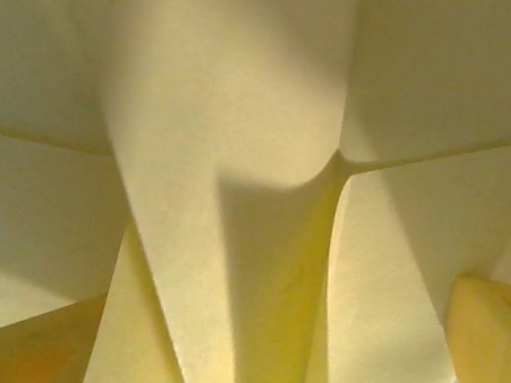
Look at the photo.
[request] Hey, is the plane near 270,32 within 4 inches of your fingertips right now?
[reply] yes
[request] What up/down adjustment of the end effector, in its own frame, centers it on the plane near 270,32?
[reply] up: 1.9 inches
